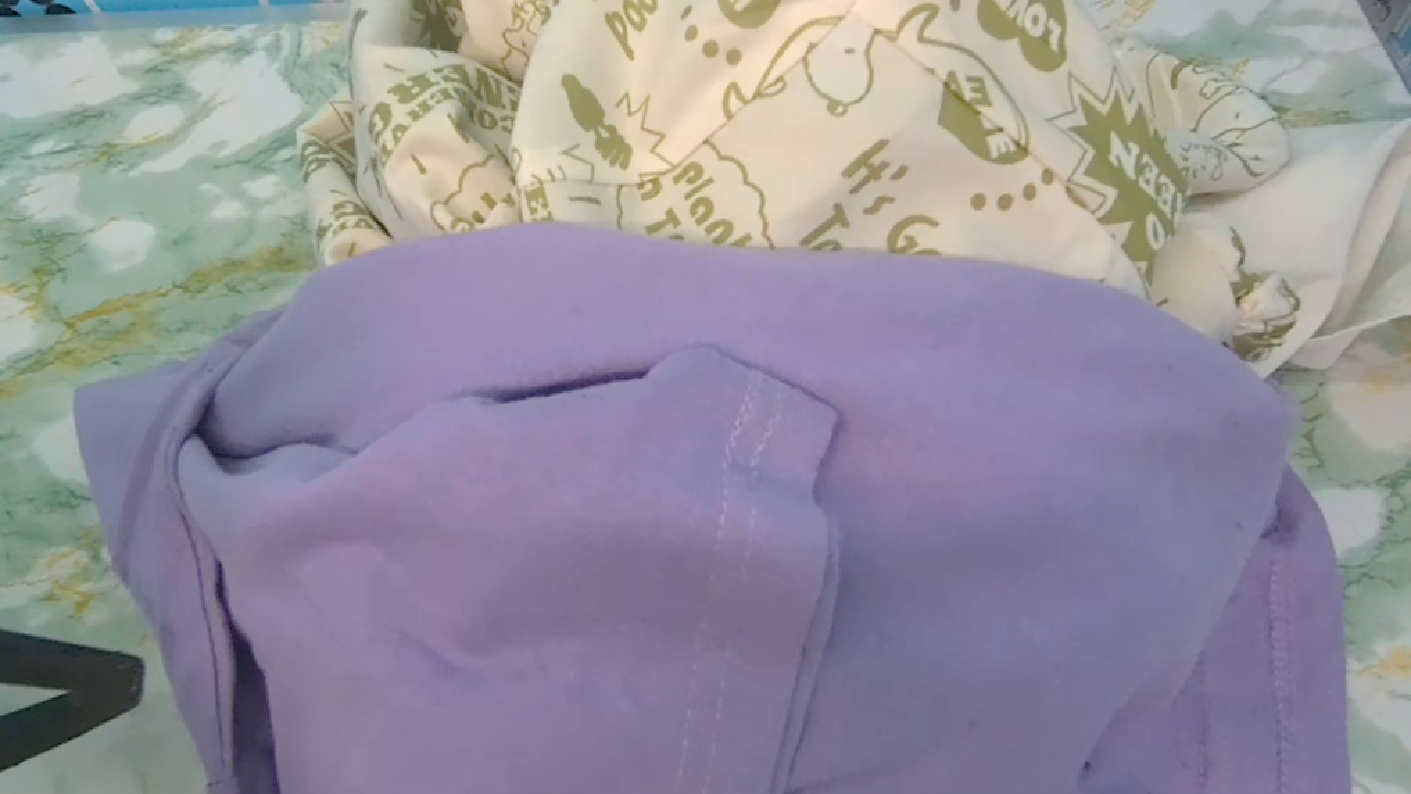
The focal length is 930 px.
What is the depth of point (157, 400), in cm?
29.3
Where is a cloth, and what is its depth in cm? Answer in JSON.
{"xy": [720, 610], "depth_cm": 18.7}
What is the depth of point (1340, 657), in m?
0.292
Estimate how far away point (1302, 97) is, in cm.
42.5
